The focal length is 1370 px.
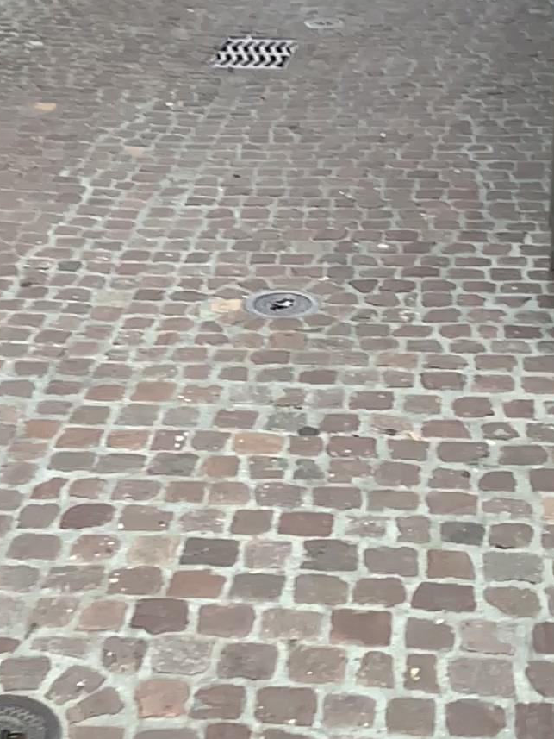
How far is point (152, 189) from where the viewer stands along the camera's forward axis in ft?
15.8

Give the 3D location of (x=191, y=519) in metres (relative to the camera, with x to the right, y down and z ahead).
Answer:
(-0.18, 0.31, 2.83)

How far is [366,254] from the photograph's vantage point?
4.20 metres

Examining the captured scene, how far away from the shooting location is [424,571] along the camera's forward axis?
8.62 feet

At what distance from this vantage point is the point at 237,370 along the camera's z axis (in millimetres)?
3468

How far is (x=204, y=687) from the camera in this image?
2.33 meters

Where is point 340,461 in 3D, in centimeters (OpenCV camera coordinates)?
(14, 20, 303)

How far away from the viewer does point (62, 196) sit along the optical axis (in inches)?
187

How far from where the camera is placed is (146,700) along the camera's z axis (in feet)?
7.57

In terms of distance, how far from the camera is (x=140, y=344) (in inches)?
143

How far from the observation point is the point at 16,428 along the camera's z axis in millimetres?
3192

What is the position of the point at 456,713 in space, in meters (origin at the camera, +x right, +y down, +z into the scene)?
(0.28, 0.54, 2.25)
